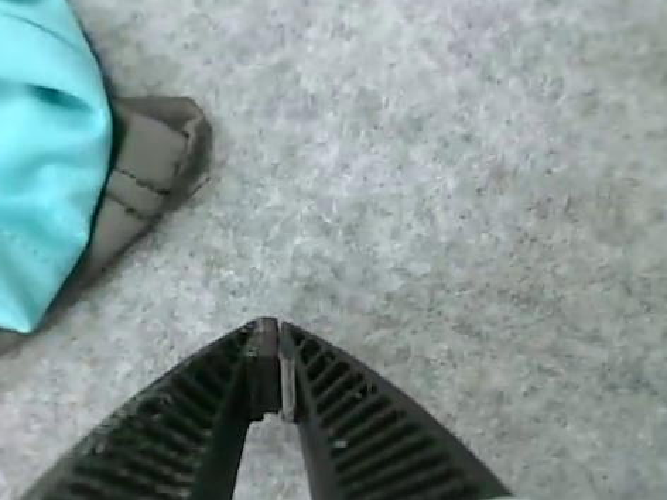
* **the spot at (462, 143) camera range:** 5.4in
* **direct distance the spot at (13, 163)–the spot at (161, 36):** 1.6in
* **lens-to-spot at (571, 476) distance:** 5.6in
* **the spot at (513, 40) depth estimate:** 5.4in
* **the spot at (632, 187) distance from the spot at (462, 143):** 1.5in
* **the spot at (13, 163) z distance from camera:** 4.6in
